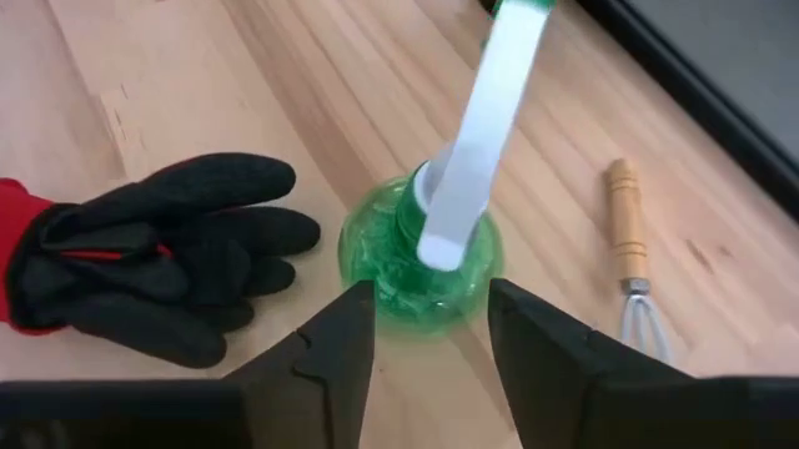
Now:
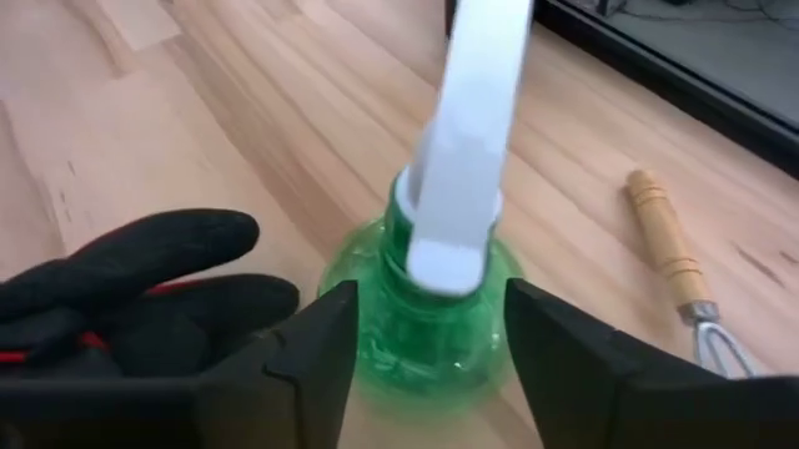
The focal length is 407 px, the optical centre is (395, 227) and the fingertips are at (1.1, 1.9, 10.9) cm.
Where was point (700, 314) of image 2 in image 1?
[635, 288]
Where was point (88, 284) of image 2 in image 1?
[160, 207]
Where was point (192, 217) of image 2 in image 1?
[241, 160]
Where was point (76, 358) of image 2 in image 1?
[153, 263]
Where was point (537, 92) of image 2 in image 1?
[550, 69]
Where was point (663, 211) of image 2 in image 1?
[630, 200]
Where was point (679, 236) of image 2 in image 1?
[638, 223]
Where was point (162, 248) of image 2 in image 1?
[217, 183]
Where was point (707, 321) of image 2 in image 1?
[638, 293]
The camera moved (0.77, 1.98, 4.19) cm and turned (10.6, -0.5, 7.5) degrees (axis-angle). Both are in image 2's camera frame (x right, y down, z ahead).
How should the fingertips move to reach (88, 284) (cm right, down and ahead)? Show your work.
Same point in image 1: (160, 207)
Lens distortion: small
Corrected for the turn = (160, 207) rotated by (-10.6, 0.5, -7.5) degrees = (166, 313)
Parallax in x = 166 - 88 = 78 px
Pixels from centre = 166 - 395 = -229 px
Depth = (focal length * move right - pixels from centre * move ahead) / parallax = (407 * 0.77 - (-229) * 4.19) / 78 = (313.39 - (-959.51)) / 78 = 1272.9 / 78 = 16.3 cm
Right of the camera ≈ -12.5 cm
Down from the camera ≈ 2.3 cm
Offset = (right, down, depth) - fingertips = (-12.5, 2.3, 16.3) - (1.1, 1.9, 10.9) = (-13.6, 0.4, 5.4) cm
Between the fingers? no
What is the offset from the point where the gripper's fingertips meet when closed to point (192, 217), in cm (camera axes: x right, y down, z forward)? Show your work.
Same point in image 1: (241, 160)
Lens distortion: small
Corrected for the turn = (241, 160) rotated by (-10.6, 0.5, -7.5) degrees = (244, 256)
Parallax in x = 244 - 192 = 52 px
Pixels from centre = 244 - 395 = -151 px
Depth = (focal length * move right - pixels from centre * move ahead) / parallax = (407 * 0.77 - (-151) * 4.19) / 52 = (313.39 - (-632.69)) / 52 = 946.08 / 52 = 18.2 cm
Right of the camera = (x - centre x) * depth / focal length = (192 - 395) * 18.2 / 407 = -9.1 cm
Down from the camera = (y - centre y) * depth / focal length = (217 - 227) * 18.2 / 407 = -0.4 cm
Offset = (right, down, depth) - fingertips = (-9.1, -0.4, 18.2) - (1.1, 1.9, 10.9) = (-10.2, -2.3, 7.3) cm
Between the fingers? no
